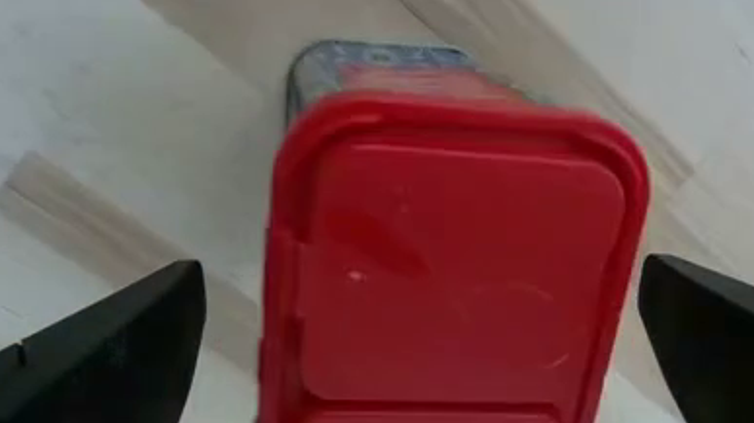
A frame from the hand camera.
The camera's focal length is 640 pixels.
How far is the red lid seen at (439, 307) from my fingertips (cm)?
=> 3.1 cm
